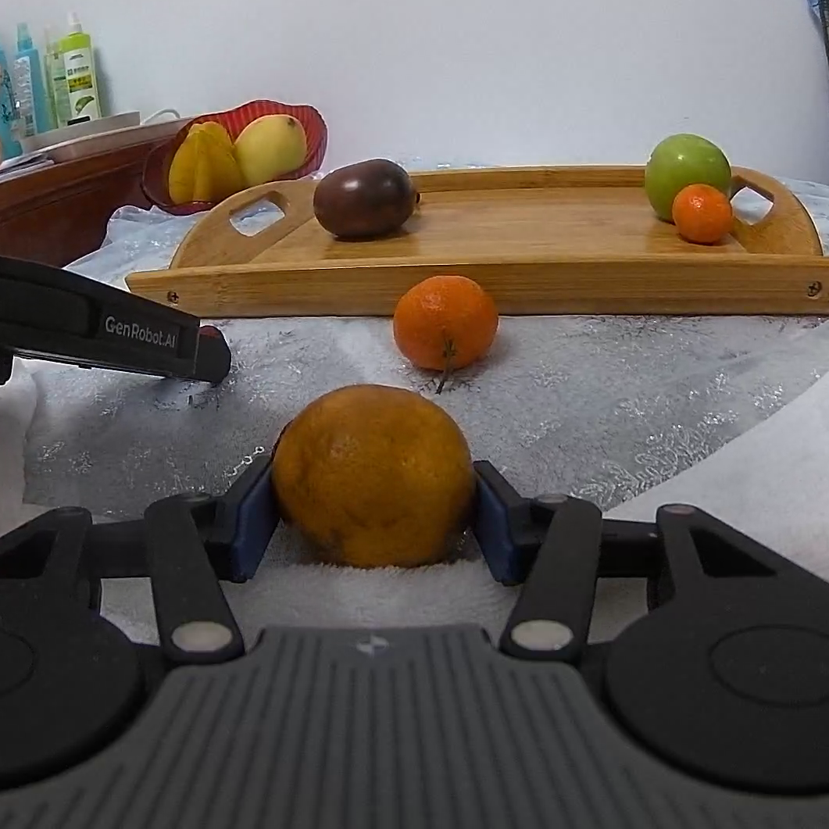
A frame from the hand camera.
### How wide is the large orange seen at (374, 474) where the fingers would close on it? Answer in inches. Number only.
1.7

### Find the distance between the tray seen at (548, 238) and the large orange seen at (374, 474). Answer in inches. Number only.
9.9

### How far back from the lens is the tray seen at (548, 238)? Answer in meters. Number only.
0.327

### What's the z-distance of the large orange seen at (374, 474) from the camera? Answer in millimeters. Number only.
112

